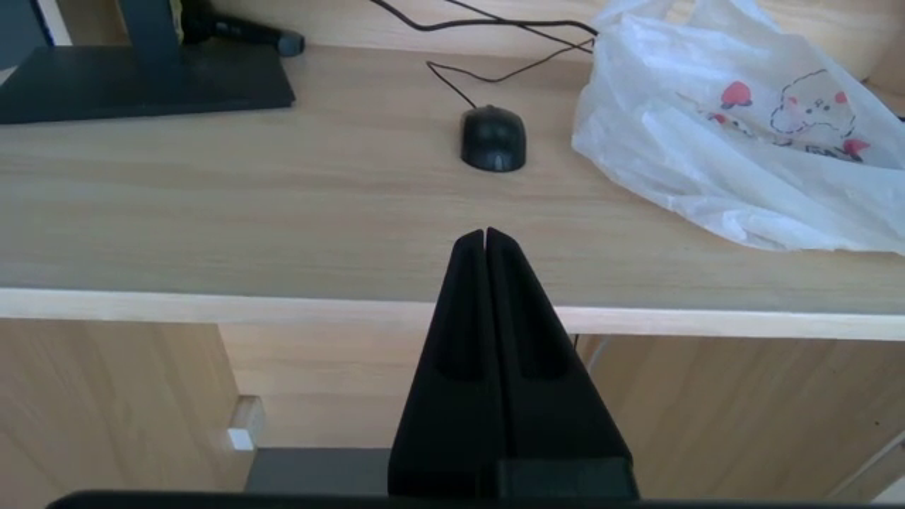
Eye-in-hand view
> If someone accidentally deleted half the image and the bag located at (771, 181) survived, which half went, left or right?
left
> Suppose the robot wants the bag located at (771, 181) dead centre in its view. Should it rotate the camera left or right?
right
